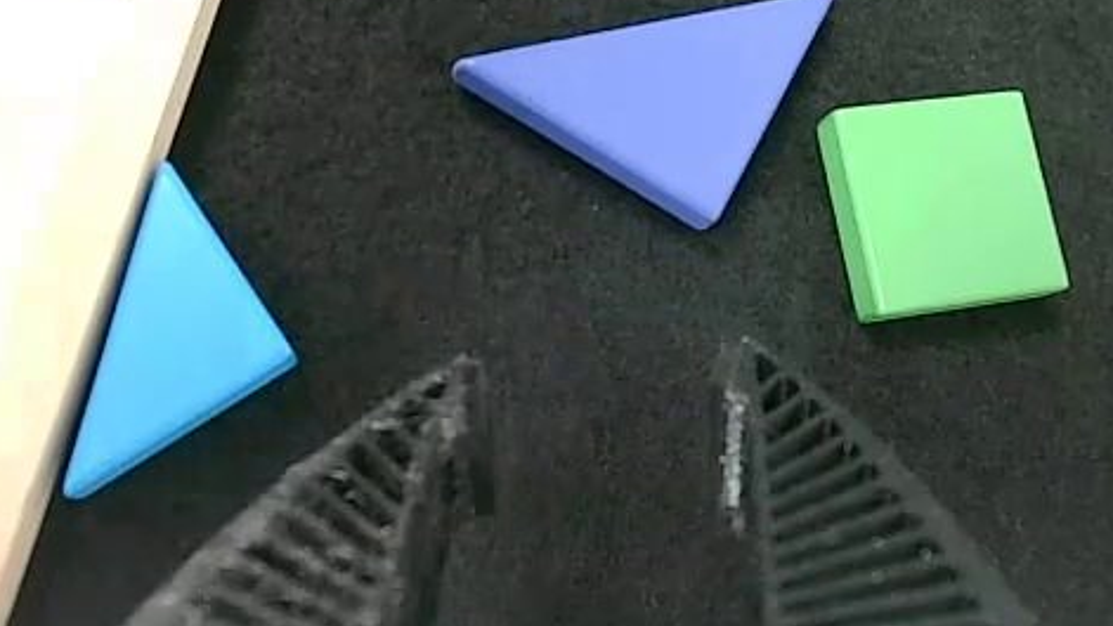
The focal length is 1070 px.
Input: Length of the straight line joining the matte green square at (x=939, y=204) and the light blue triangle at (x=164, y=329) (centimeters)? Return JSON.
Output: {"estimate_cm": 12.1}
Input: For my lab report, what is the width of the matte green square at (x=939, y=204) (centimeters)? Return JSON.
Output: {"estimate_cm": 3.6}
